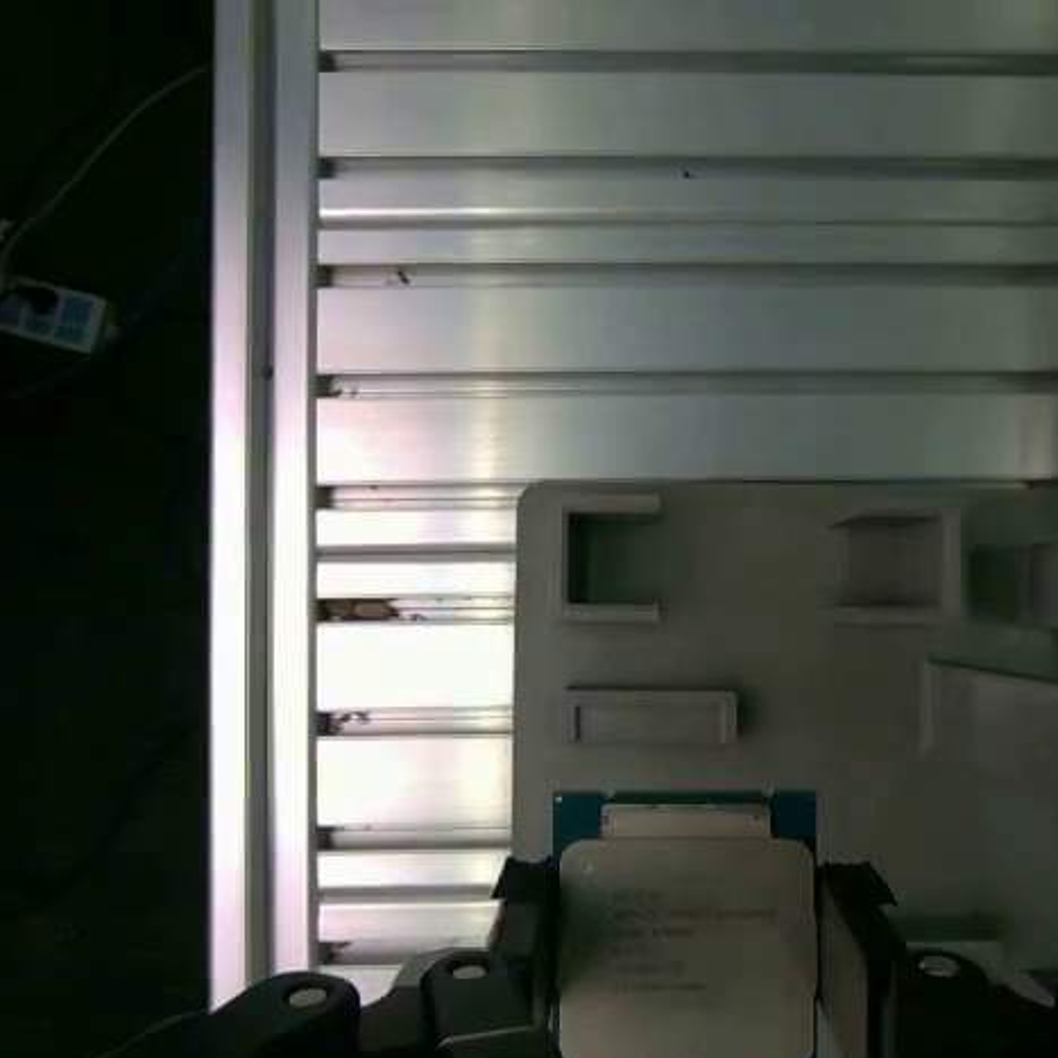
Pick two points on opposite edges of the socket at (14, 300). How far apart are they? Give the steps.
Actual span ≈ 7.0 cm
Edge pixels: (6, 332), (21, 277)
Span in the image = √((21 - 6)² + (332 - 277)²) = 57 px
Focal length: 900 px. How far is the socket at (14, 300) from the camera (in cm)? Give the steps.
Depth = focal length · actual span / span in the image = 900 · 7.0 / 57 = 110.5 cm
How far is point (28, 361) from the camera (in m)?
1.115
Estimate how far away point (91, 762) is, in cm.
110.3
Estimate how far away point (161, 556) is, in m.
1.115
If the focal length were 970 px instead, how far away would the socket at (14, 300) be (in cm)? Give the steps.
Depth = focal length · actual span / span in the image = 970 · 7.0 / 57 = 119.1 cm
